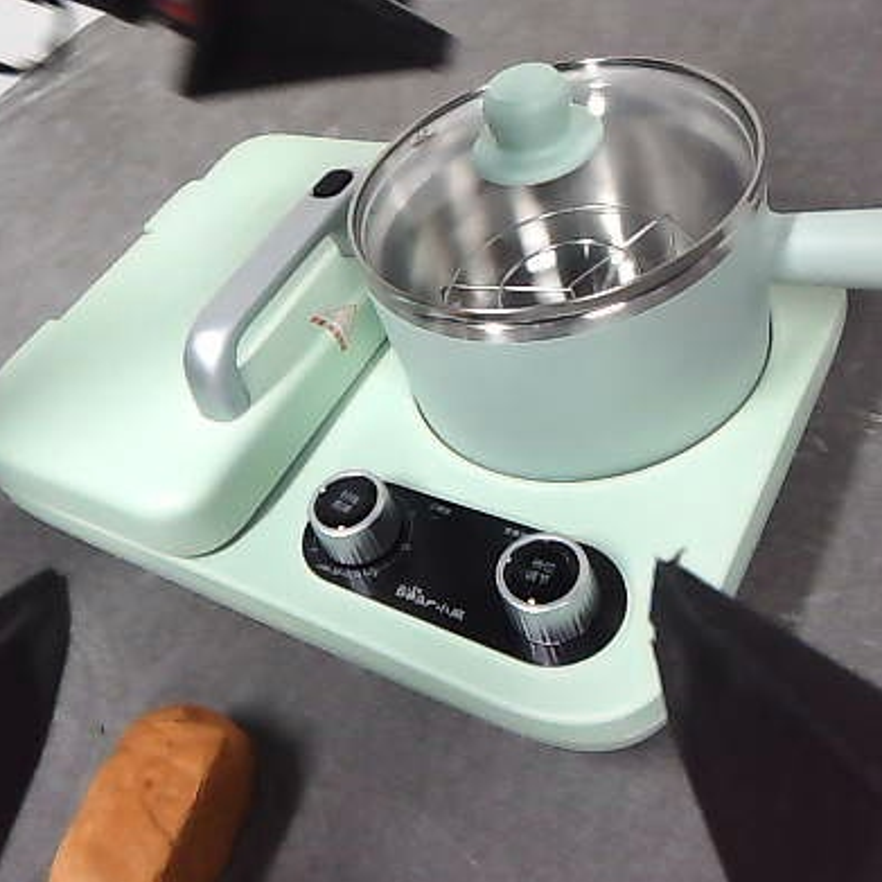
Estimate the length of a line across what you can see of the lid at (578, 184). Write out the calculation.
True size ≈ 15.4 cm
Endpoints: (354, 239), (761, 141)
Size in the image = √((761 - 354)² + (239 - 141)²) = 419 px
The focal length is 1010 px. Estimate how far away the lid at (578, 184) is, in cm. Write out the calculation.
Depth = focal length · true size / size in the image = 1010 · 15.4 / 419 = 37.1 cm
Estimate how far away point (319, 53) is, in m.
0.334
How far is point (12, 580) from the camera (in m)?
0.531
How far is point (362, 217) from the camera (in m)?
0.415
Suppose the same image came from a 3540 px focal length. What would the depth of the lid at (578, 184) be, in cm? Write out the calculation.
Depth = focal length · true size / size in the image = 3540 · 15.4 / 419 = 130.1 cm
